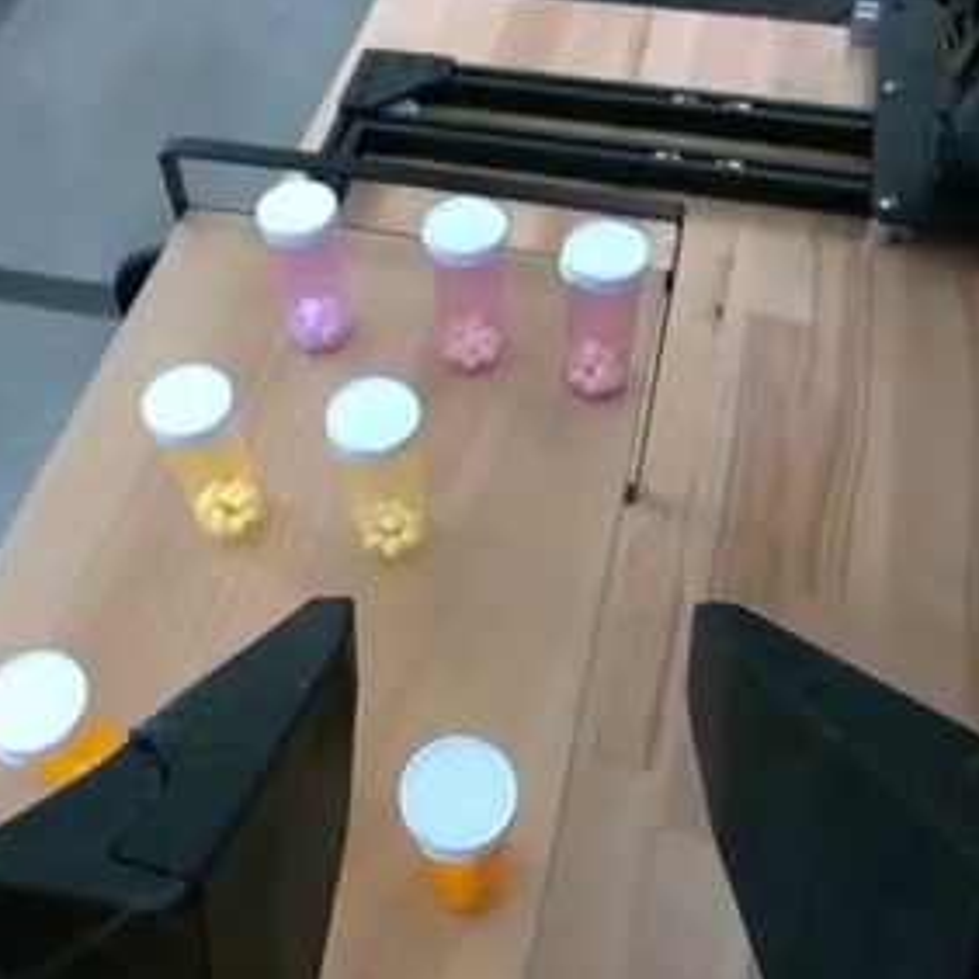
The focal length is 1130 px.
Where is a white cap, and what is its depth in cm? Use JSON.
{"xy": [459, 782], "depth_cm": 25.3}
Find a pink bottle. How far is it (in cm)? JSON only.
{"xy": [300, 210], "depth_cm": 37.2}
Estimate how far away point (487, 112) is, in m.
0.711
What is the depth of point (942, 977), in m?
0.064
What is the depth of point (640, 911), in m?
0.433
